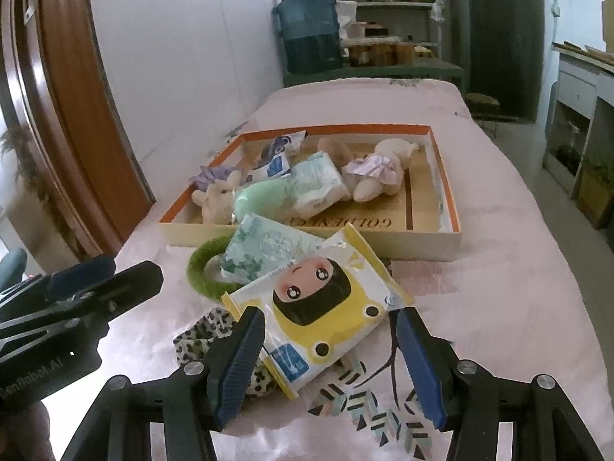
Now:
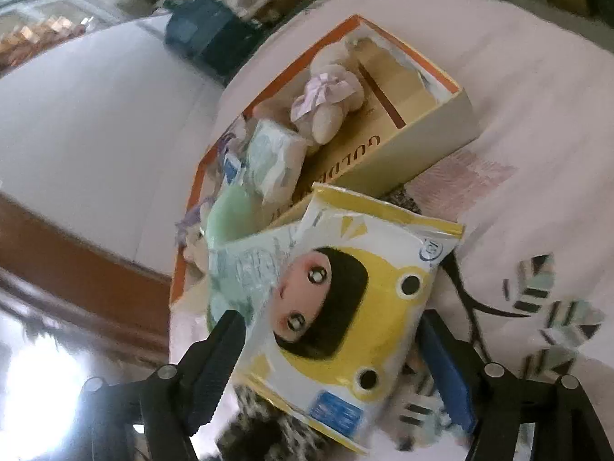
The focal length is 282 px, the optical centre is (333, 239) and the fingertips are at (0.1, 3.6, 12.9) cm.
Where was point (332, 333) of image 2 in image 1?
[312, 311]
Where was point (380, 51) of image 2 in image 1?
[425, 164]
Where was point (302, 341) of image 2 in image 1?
[290, 305]
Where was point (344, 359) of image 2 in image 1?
[312, 330]
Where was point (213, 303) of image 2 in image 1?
[231, 247]
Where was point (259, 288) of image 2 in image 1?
[272, 259]
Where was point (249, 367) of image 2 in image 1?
[244, 301]
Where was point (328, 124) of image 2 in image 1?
[368, 193]
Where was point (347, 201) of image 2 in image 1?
[360, 246]
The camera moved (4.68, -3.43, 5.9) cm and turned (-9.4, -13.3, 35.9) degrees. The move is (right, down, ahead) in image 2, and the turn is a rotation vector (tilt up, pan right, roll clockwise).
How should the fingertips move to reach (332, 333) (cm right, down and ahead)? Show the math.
Match in image 1: (312, 311)
Lens distortion: small
Corrected for the turn = (312, 311) rotated by (9.4, 13.3, -35.9) degrees = (406, 246)
Parallax in y = 246 − 333 = -87 px
Pixels from centre = 246 − 239 = 7 px
Depth = (focal length × move down − pixels from centre × move ahead) / parallax = (282 × (-3.43) − 7 × 5.9) / (-87) = (-967.26 − 41.3) / (-87) = -1008.56 / (-87) = 11.6 cm
Right of the camera ≈ 0.0 cm
Down from the camera ≈ 4.1 cm
Offset = (right, down, depth) − fingertips = (0.0, 4.1, 11.6) − (0.1, 3.6, 12.9) = (-0.1, 0.5, -1.3) cm
Would the fingertips close on that exact spot? yes
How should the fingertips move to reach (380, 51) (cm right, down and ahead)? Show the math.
Match in image 1: (425, 164)
Lens distortion: too large to triangulate
Depth ≈ 22.3 cm
Right of the camera ≈ 4.5 cm
Down from the camera ≈ -17.9 cm
Offset = (right, down, depth) − fingertips = (4.5, -17.9, 22.3) − (0.1, 3.6, 12.9) = (4.4, -21.5, 9.4) cm
Would the fingertips close on that exact spot? no
